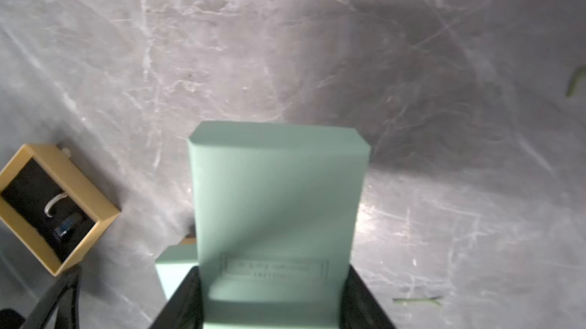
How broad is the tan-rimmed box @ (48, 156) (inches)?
about 3.5 inches
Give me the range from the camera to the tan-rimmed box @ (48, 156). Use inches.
about 7.6 inches
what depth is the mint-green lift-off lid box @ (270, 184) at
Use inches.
about 2.8 inches
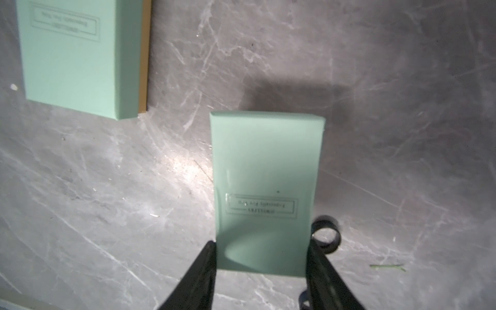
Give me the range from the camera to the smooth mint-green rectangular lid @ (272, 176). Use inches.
about 3.1 inches
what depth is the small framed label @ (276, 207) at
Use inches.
about 3.2 inches
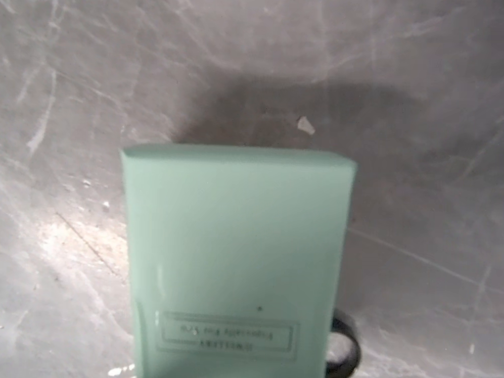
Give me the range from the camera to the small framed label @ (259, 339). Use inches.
about 3.2 inches
